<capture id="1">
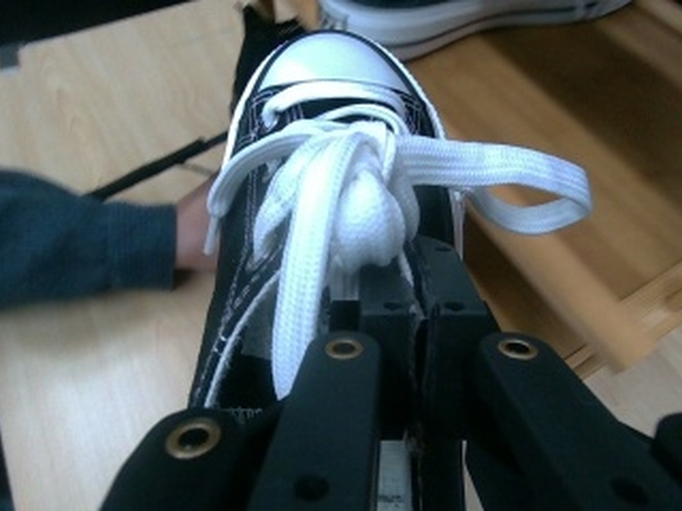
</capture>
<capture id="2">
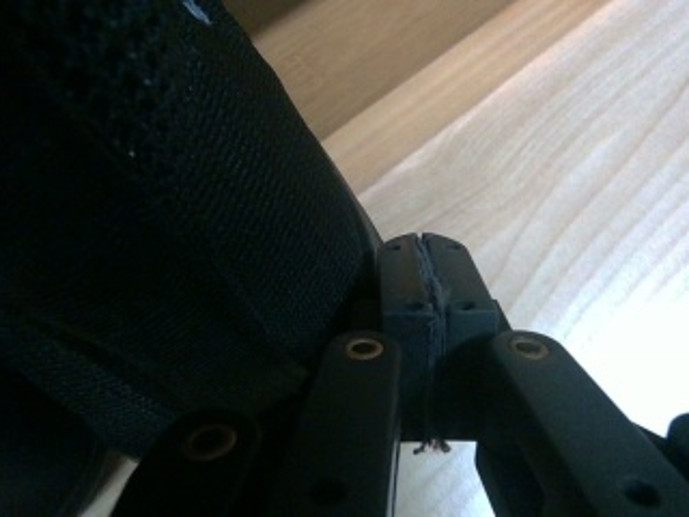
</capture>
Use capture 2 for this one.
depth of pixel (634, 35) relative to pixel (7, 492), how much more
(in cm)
7.3 centimetres
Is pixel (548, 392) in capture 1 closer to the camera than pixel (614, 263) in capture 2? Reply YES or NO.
YES
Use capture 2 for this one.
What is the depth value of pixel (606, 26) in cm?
18.1 centimetres
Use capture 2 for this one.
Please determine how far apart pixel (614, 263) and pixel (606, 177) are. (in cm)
3.2 centimetres
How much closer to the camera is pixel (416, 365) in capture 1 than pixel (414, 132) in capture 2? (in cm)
9.0 centimetres
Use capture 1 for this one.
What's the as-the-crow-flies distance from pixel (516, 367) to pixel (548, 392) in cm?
0.6 centimetres
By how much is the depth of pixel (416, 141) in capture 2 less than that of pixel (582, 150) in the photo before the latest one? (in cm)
6.8 centimetres
